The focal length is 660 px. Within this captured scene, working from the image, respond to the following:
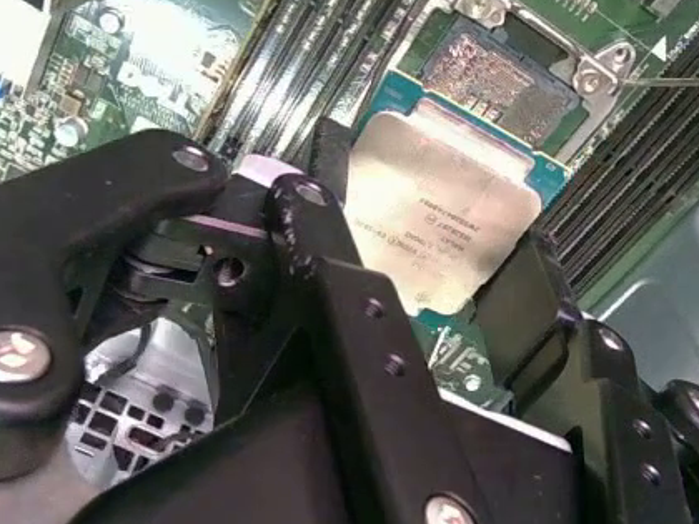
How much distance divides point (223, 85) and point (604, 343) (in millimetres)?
165

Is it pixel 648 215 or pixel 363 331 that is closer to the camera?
pixel 363 331

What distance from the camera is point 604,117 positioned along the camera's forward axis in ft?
0.742

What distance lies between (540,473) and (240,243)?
55 millimetres

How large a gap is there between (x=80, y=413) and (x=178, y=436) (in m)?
0.047

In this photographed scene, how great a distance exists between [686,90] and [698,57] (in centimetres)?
1.2

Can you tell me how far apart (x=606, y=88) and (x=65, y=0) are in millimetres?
168

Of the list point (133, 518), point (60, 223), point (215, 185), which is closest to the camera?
point (133, 518)

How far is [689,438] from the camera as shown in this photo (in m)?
0.103

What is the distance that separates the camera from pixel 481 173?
0.136 meters

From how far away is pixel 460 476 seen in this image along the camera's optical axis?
0.067m

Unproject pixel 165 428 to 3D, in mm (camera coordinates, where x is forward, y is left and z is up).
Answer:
(330, 90, -82)

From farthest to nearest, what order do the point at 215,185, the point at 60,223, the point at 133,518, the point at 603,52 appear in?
the point at 603,52, the point at 215,185, the point at 60,223, the point at 133,518

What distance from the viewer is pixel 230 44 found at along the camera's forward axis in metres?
0.223

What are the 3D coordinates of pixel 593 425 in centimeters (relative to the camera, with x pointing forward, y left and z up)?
(9.2, -3.5, -2.3)

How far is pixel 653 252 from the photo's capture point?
0.253 m

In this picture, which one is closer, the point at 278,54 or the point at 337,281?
the point at 337,281

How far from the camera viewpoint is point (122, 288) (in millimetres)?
99

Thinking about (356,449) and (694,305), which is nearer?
(356,449)

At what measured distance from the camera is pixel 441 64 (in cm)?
21.8

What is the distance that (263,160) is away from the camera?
0.422 feet

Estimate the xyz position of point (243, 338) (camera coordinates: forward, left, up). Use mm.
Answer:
(107, 17, -12)

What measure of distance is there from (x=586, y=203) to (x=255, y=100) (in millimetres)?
128
